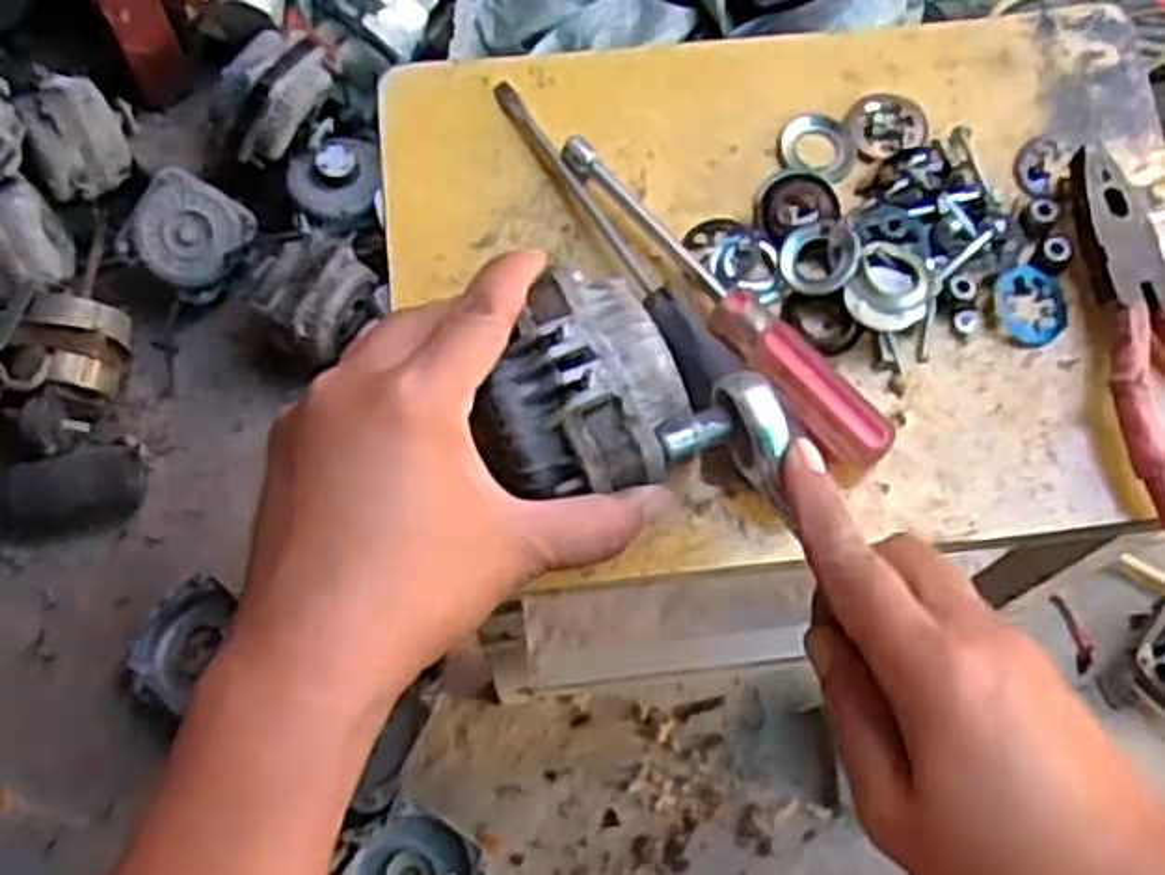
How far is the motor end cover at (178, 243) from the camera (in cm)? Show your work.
Opposite edges: (135, 203), (236, 267)
Actual span across the view ~ 9.2 cm
Span in the image = sqrt((236 - 135)**2 + (267 - 203)**2) = 120 px
Focal length ~ 1210 px
Depth = focal length * actual span / span in the image = 1210 * 9.2 / 120 = 92.8 cm
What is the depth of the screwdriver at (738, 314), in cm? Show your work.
Opposite edges: (564, 144), (881, 459)
Actual span across the view ~ 17.8 cm
Span in the image = sqrt((881 - 564)**2 + (459 - 144)**2) = 447 px
Depth = focal length * actual span / span in the image = 1210 * 17.8 / 447 = 48.2 cm
